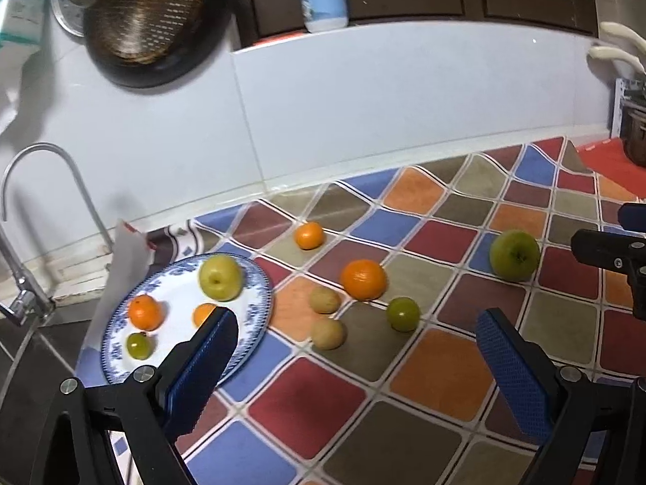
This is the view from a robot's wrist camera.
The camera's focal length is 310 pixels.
**Width of the small orange @ (364, 278) greater than 3 cm?**
yes

**What distance separates the blue-and-white plate @ (175, 287) from the small orange @ (364, 278)?**
roughly 24.3 cm

**I'm trying to tell which is farther from the camera, the blue-and-white plate or the small orange @ (364, 278).**
the blue-and-white plate

